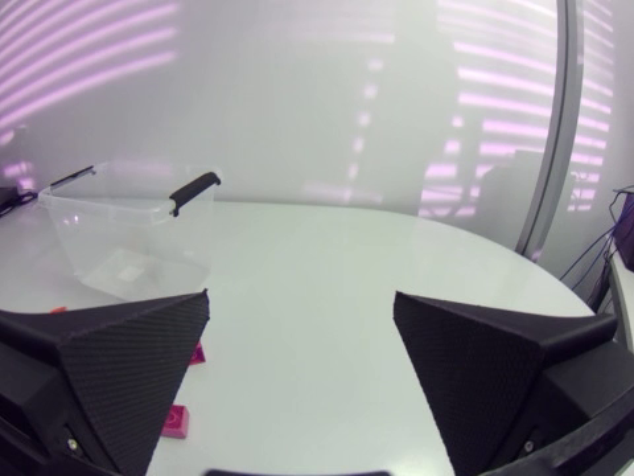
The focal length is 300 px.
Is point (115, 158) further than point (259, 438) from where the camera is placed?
Yes

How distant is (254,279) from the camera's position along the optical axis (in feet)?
1.615

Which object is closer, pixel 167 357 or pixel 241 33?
pixel 167 357

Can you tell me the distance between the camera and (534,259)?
0.603 meters

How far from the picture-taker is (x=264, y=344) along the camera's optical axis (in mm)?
371

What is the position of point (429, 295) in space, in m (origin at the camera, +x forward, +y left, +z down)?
(0.482, -0.192, 0.099)

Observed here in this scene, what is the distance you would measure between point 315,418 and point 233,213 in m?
0.541

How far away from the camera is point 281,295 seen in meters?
0.462

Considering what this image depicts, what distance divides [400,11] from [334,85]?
0.266m

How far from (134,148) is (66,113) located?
30.4 cm

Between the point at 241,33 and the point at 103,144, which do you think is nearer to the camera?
the point at 241,33

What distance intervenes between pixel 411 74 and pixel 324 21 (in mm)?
250

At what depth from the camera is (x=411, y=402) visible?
300mm

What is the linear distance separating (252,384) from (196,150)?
62.0 cm

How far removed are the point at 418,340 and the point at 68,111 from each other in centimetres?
105.3

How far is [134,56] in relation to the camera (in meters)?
0.582

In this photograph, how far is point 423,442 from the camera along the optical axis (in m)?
0.253

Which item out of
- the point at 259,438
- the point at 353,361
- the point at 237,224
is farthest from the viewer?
the point at 237,224

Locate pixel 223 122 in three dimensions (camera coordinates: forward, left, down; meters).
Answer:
(0.690, 0.233, -0.290)

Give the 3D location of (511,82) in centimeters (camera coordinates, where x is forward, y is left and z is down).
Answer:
(63.4, -55.8, -42.7)

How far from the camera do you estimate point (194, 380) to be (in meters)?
0.306

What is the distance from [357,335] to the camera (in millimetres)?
398

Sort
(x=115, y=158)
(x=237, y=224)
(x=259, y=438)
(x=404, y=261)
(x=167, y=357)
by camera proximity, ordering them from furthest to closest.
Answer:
(x=115, y=158) → (x=237, y=224) → (x=404, y=261) → (x=259, y=438) → (x=167, y=357)
